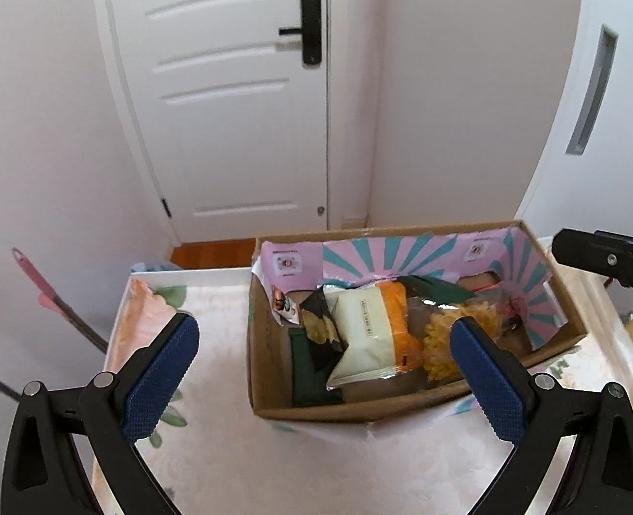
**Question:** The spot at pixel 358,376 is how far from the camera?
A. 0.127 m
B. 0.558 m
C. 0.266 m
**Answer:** C. 0.266 m

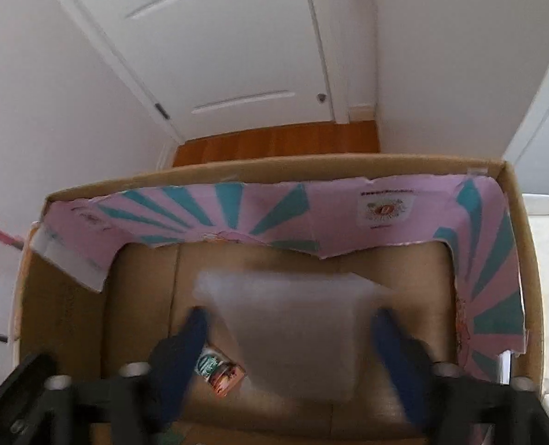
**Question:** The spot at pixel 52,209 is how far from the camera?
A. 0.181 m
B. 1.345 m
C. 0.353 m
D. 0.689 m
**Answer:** A. 0.181 m

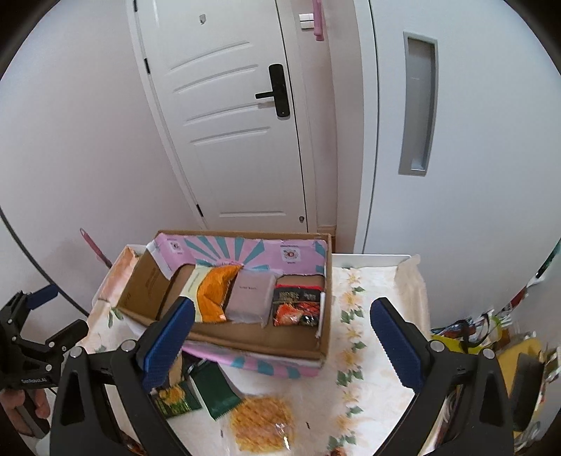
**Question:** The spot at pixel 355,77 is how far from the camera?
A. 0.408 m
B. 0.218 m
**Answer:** B. 0.218 m

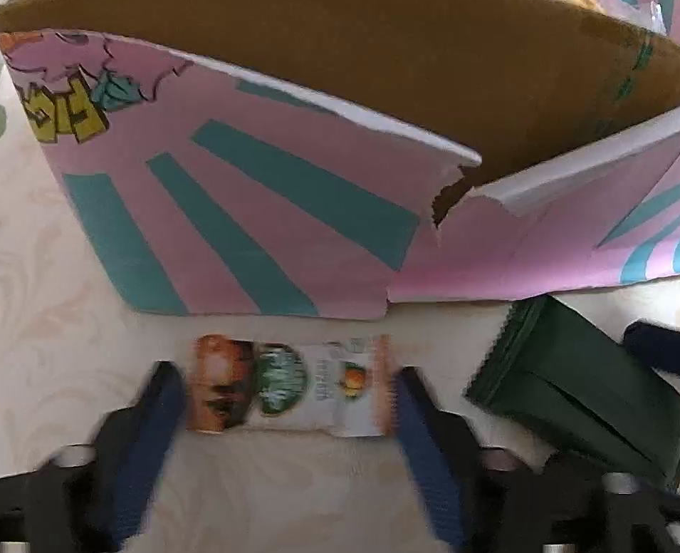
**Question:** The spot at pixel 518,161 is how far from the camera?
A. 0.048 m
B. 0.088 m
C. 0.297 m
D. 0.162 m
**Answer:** B. 0.088 m

